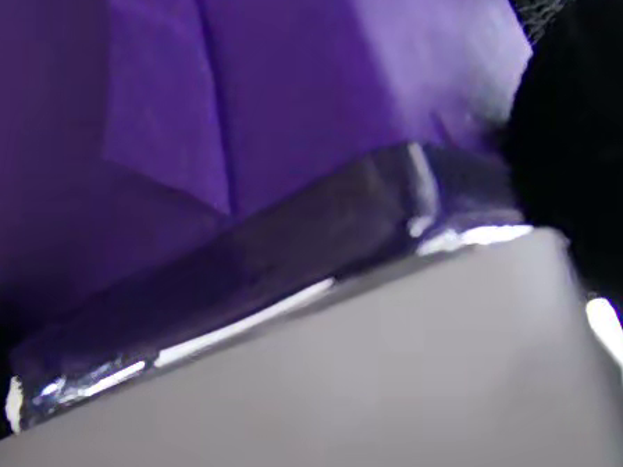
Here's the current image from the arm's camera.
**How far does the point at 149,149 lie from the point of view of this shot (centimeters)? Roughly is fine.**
Close to 7 centimeters.

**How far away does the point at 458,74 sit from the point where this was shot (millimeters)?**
Roughly 83 millimeters from the viewpoint.

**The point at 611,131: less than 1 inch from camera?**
No.

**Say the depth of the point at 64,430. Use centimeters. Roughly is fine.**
Around 6 centimeters.

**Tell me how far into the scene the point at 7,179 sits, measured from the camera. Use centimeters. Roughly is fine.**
It's about 8 centimeters away.

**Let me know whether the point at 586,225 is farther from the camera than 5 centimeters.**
Yes.

